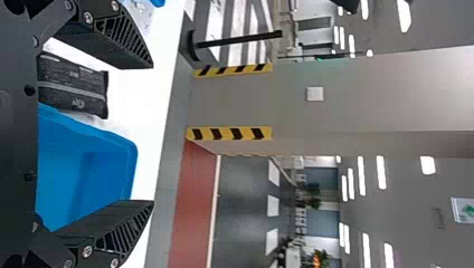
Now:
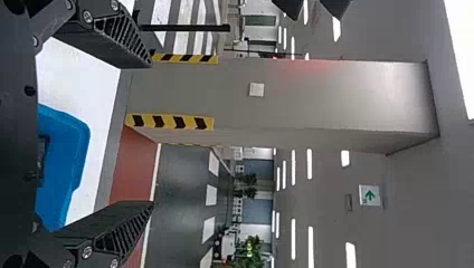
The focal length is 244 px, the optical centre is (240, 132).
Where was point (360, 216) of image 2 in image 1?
[455, 235]
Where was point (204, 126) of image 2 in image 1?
[261, 136]
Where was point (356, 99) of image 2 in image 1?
[439, 94]
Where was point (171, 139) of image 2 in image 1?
[230, 150]
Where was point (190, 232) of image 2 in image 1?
[253, 244]
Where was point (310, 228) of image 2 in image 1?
[387, 245]
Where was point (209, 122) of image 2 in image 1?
[266, 131]
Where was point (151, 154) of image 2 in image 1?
[211, 166]
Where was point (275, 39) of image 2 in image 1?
[331, 40]
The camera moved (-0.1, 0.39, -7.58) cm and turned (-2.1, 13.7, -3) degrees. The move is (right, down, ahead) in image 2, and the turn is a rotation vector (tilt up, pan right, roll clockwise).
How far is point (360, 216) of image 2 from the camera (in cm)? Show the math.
Match in image 1: (455, 235)
Lens distortion: small
Corrected for the turn = (455, 235) rotated by (2.1, -13.7, 3) degrees = (362, 218)
Parallax in x = 362 - 360 = 2 px, too small to triangulate
Depth by eye ≈ 331.2 cm
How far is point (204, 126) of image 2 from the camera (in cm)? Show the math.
Match in image 1: (261, 136)
Lens distortion: small
Corrected for the turn = (261, 136) rotated by (2.1, -13.7, 3) degrees = (202, 127)
Parallax in x = 202 - 204 = -2 px, too small to triangulate
Depth by eye ≈ 211.3 cm
